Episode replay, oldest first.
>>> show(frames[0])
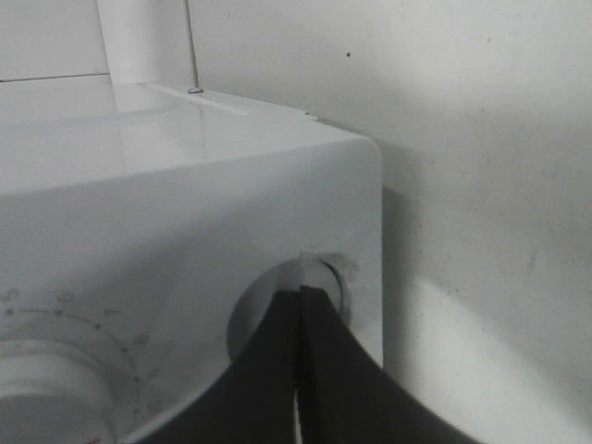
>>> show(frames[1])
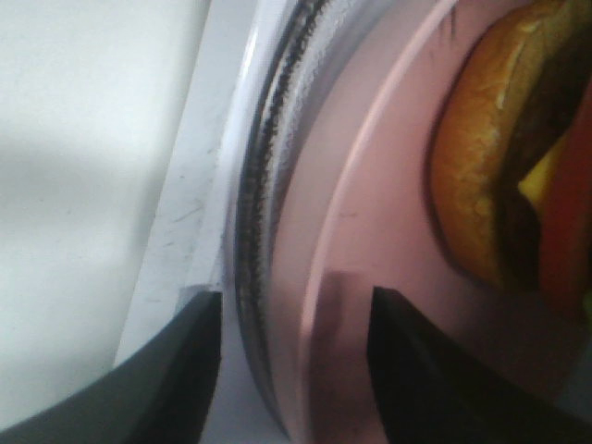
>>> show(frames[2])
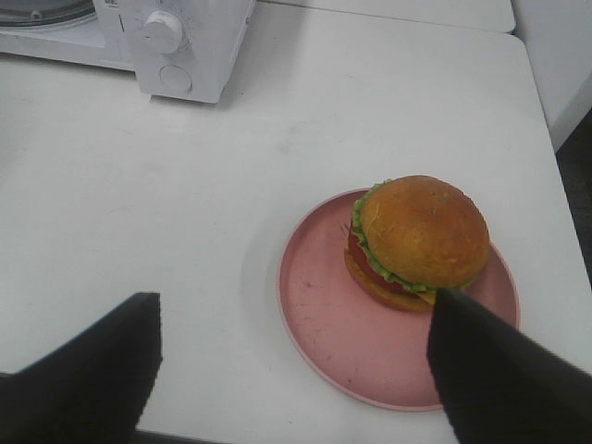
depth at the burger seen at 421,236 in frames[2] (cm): 35.4
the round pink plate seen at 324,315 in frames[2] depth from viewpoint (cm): 41.3
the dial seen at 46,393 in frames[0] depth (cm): 8.3
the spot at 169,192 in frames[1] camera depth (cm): 13.5
